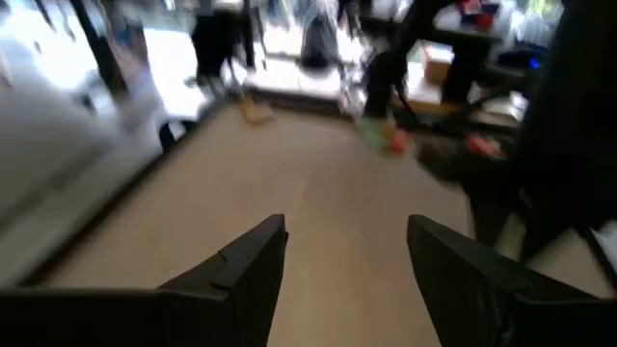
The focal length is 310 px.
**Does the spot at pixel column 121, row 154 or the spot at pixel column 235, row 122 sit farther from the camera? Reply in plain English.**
The spot at pixel column 121, row 154 is further.

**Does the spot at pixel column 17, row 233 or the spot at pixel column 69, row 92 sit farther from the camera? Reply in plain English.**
The spot at pixel column 69, row 92 is further.

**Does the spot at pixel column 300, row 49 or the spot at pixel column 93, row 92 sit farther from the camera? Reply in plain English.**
The spot at pixel column 300, row 49 is further.

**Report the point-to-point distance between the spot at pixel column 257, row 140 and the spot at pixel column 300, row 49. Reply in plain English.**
Estimated: 9.4 feet.

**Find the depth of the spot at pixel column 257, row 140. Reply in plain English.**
The depth is 2.1 feet.

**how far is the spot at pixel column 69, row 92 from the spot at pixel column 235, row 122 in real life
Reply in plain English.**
About 9.2 feet, straight-line.

